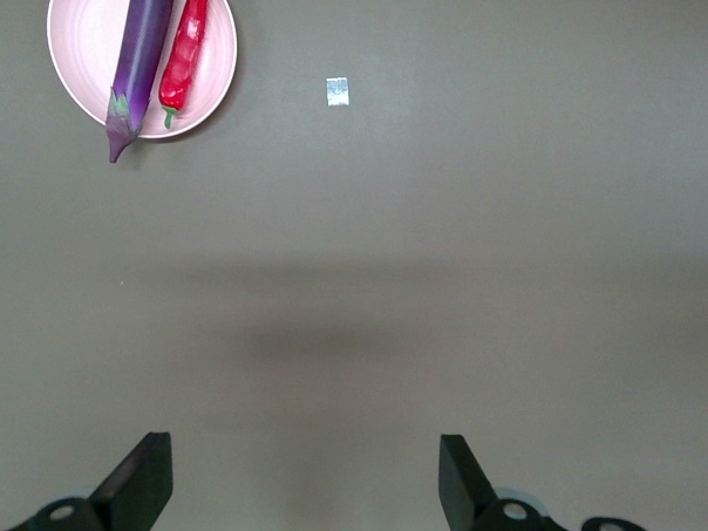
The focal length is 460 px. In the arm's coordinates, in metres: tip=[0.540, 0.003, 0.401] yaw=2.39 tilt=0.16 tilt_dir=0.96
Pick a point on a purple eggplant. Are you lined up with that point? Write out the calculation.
Purple eggplant: at (120, 128)
Going straight down, the gripper lands at: (320, 240)
Offset right in the image ≈ -0.206 m
Offset up in the image ≈ 0.134 m
Image right, in the arm's axes = (cos(yaw), sin(yaw)) = (cos(2.39), sin(2.39)) = (-0.731, 0.683)
Image up, in the arm's axes = (-sin(yaw), cos(yaw)) = (-0.683, -0.731)
Move = offset right · image right + offset up · image up = -0.206 · (-0.731, 0.683) + 0.134 · (-0.683, -0.731) = (0.059, -0.239) m
Target = tip + move = (0.540, 0.003) + (0.059, -0.239) = (0.599, -0.236) m
Distance to move = √(0.059² + (-0.239)²) = 0.246 m
Lined up (within 0.02 m)? 0.246 ≥ 0.02, so no
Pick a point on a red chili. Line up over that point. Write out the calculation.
Red chili: at (177, 77)
Going straight down, the gripper lands at: (320, 240)
Offset right in the image ≈ -0.149 m
Offset up in the image ≈ 0.187 m
Image right, in the arm's axes = (cos(yaw), sin(yaw)) = (cos(2.39), sin(2.39)) = (-0.731, 0.683)
Image up, in the arm's axes = (-sin(yaw), cos(yaw)) = (-0.683, -0.731)
Move = offset right · image right + offset up · image up = -0.149 · (-0.731, 0.683) + 0.187 · (-0.683, -0.731) = (-0.019, -0.238) m
Target = tip + move = (0.540, 0.003) + (-0.019, -0.238) = (0.521, -0.235) m
Distance to move = √((-0.019)² + (-0.238)²) = 0.239 m
Lined up to begin with (within 0.02 m)? 0.239 ≥ 0.02, so no
